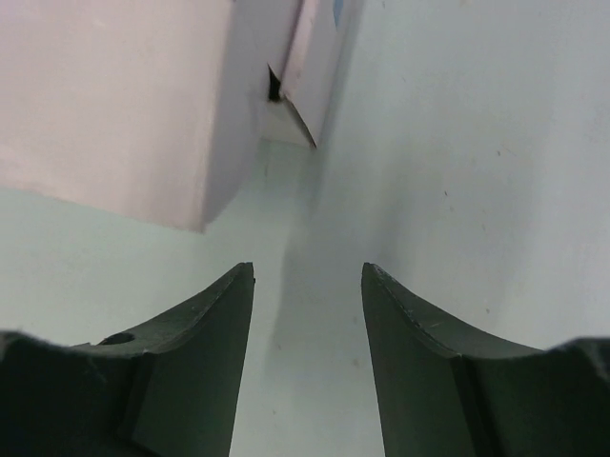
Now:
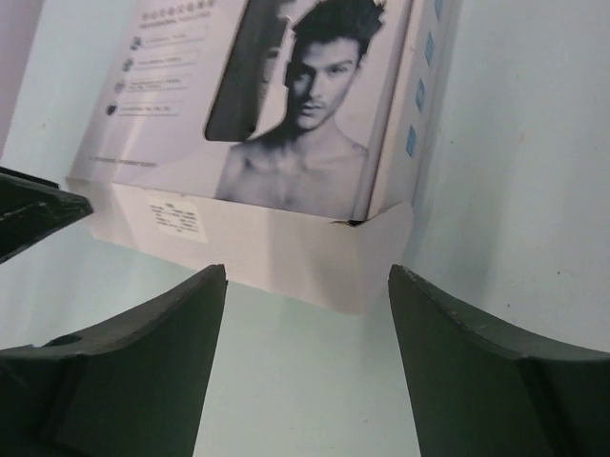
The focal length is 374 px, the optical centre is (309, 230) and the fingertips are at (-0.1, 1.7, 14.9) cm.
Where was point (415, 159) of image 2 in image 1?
[340, 28]
